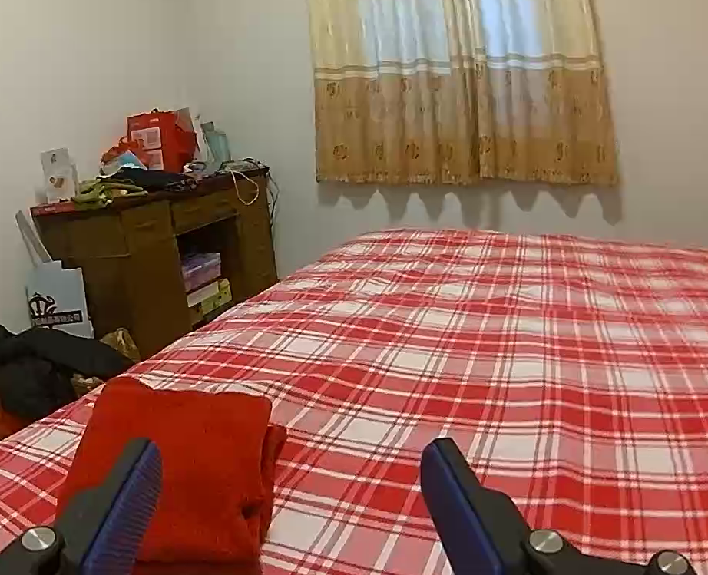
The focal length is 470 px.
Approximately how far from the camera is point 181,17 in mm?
2441

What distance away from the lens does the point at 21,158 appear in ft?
5.335

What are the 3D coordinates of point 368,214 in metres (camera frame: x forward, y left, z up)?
(2.424, -0.081, 0.376)

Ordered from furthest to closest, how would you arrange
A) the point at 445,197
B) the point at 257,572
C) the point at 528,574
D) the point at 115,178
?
1. the point at 445,197
2. the point at 115,178
3. the point at 257,572
4. the point at 528,574

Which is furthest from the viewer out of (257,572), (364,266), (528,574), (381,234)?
(381,234)

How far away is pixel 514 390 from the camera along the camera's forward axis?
20.82 inches

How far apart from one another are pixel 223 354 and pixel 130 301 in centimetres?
117.2

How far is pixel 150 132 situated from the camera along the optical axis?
2106 millimetres

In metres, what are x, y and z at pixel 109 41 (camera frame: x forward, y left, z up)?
(2.006, 1.234, 1.337)

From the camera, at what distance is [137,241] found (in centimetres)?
163.4

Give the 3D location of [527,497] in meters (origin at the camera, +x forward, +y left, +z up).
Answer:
(0.365, -0.157, -0.178)

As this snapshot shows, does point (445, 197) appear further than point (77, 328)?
Yes

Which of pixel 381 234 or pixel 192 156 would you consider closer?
pixel 381 234

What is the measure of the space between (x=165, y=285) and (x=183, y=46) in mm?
1678

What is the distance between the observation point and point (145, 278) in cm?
169.0

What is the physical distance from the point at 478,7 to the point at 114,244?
1888 mm

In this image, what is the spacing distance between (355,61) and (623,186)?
4.598 ft

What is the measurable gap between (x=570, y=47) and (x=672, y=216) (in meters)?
0.894

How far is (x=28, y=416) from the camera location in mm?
1299

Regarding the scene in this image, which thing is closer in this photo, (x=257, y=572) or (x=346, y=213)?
(x=257, y=572)

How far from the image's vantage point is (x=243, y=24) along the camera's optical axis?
91.70 inches

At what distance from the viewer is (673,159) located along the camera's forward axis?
1.773 m

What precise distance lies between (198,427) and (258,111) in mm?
2379
